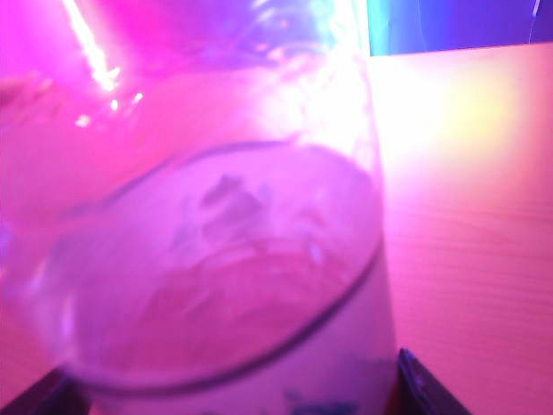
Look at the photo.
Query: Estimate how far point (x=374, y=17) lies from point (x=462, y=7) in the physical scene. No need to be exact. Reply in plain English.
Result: Between point (x=462, y=7) and point (x=374, y=17), the distance is 32 cm.
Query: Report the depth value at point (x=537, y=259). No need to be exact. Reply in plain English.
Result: The camera is separated from point (x=537, y=259) by 22 cm.
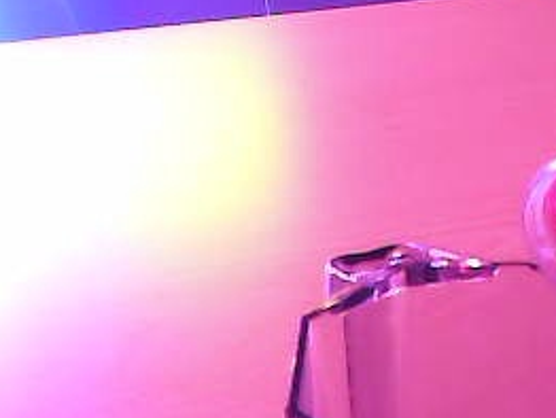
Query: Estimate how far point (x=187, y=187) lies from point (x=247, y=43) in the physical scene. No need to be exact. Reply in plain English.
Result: Between point (x=247, y=43) and point (x=187, y=187), the distance is 22 cm.
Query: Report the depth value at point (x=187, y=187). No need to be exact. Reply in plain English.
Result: The camera is separated from point (x=187, y=187) by 50 cm.
